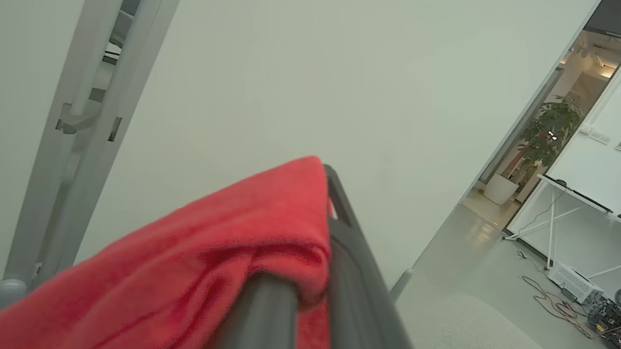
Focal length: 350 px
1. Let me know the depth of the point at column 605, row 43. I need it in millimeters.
3381
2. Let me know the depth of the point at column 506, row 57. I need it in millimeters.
825
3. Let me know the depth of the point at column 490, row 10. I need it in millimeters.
696
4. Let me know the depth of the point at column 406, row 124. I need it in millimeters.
754
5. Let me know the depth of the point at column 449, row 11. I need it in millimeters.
634
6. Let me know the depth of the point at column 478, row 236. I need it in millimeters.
3028
